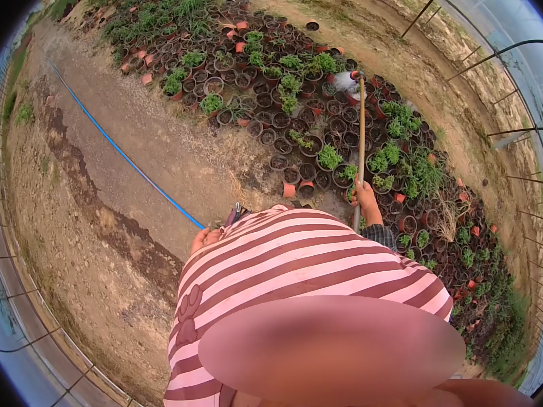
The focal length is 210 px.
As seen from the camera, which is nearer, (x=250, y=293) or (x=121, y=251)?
(x=250, y=293)

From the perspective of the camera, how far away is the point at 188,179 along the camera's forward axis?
4.752 ft

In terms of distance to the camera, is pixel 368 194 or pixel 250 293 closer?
pixel 250 293

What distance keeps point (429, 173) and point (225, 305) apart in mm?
1828

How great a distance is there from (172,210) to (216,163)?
485mm

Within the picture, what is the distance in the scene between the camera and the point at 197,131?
4.786 feet

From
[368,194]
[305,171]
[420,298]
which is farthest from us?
[305,171]

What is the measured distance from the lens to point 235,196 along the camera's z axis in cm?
143.8

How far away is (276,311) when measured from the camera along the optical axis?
0.172m

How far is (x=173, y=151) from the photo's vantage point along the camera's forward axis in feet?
4.719

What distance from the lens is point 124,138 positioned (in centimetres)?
144.3

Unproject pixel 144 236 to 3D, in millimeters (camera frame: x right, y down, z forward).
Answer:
(-1055, 264, 1496)

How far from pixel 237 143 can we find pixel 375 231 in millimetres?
1215

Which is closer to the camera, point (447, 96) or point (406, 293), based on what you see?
point (406, 293)

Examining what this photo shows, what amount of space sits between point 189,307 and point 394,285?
0.777 ft

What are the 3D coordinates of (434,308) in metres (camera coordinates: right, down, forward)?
(0.167, 0.108, 0.146)

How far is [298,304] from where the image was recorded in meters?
0.174

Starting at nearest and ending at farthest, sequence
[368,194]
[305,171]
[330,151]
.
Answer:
[368,194]
[330,151]
[305,171]

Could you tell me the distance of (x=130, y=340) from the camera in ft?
5.212

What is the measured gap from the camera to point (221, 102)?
1.308 metres

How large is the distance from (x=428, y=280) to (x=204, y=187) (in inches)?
56.26

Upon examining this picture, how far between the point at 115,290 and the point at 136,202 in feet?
3.240

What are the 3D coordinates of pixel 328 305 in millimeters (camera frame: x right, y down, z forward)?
(50, 92, 167)
